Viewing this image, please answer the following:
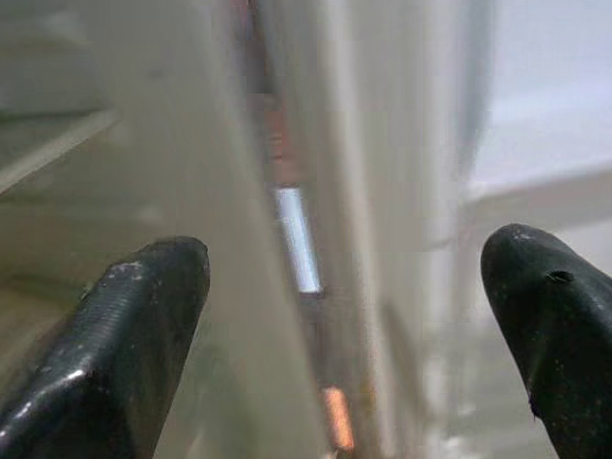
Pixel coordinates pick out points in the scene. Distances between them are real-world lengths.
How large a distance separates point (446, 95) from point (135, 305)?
13.8 cm

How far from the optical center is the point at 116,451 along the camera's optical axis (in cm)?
6.4

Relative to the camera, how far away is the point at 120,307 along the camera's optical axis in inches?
2.62

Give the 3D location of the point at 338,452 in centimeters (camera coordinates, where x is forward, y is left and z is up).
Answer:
(50.7, -3.8, -26.0)

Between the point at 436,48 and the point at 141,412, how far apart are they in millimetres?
149

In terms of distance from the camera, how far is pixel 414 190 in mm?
211

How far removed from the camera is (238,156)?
0.286 metres

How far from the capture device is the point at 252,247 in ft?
1.091

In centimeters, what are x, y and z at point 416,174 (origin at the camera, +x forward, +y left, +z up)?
(20.3, -5.1, 2.5)

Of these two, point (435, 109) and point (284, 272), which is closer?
point (435, 109)

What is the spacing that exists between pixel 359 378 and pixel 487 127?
254 millimetres

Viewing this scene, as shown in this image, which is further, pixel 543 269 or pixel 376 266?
pixel 376 266

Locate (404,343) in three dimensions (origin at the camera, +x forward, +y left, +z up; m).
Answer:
(0.303, -0.069, -0.080)

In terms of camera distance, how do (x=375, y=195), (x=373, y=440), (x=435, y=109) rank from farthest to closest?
(x=373, y=440) > (x=375, y=195) > (x=435, y=109)

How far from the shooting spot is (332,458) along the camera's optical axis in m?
0.504

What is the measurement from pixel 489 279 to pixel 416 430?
0.292m

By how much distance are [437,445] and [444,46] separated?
11.55 inches

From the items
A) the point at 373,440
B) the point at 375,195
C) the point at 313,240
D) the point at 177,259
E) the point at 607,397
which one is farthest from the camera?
the point at 373,440

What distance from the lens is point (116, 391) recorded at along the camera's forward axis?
62 mm

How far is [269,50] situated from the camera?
0.242 metres

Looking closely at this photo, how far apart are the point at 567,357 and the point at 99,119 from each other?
30.3 cm

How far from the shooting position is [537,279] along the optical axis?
0.076 meters

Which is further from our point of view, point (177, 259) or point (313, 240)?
point (313, 240)
